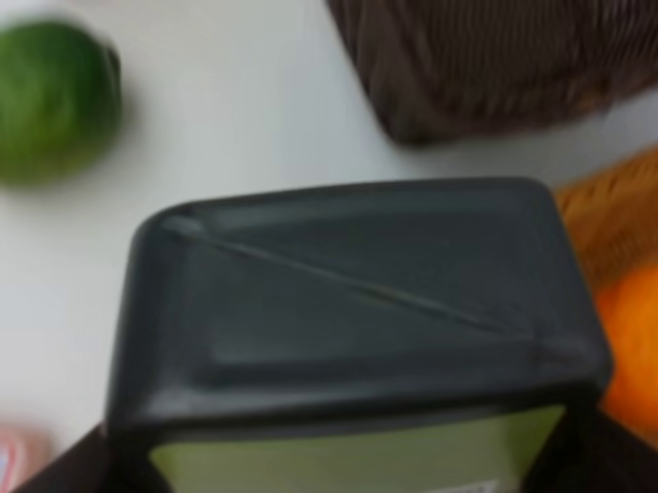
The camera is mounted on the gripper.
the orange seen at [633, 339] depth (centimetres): 29.4
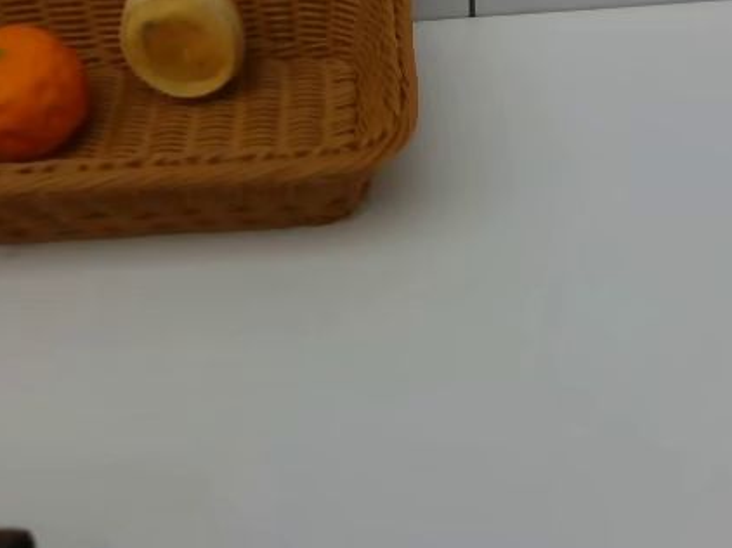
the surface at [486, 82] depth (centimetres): 61.4
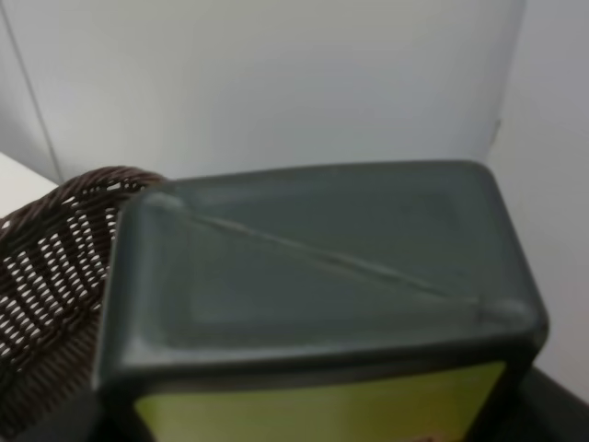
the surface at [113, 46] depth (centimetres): 46.6
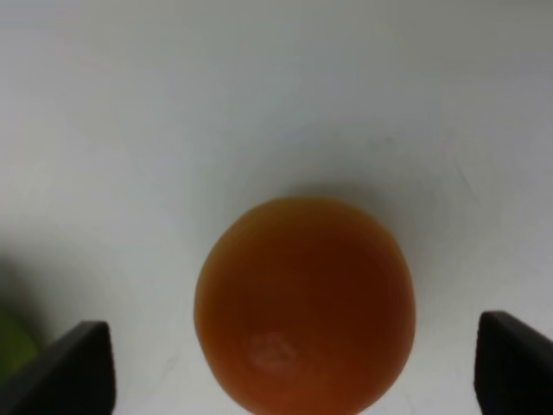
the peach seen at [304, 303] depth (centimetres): 14.0
